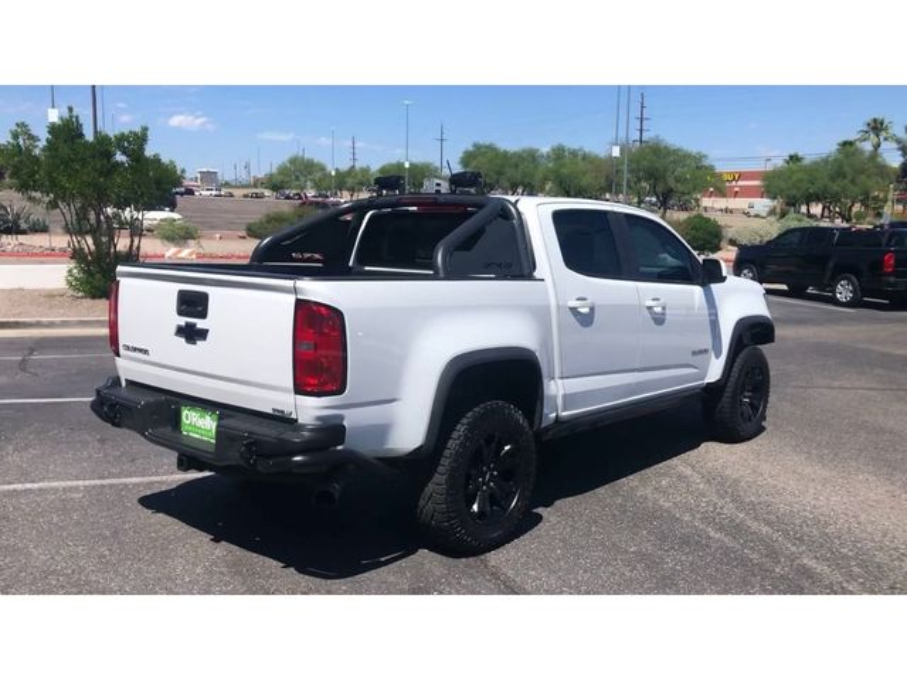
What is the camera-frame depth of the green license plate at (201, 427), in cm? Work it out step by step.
Edge pixels: (182, 406), (214, 444)
Physical span across the view ≈ 24.1 cm
Apparent span = √((214 − 182)² + (444 − 406)²) = 50 px
Focal length ≈ 850 px
Distance from the camera = focal length × physical span ÷ apparent span = 850 × 24.1 ÷ 50 = 409.7 cm
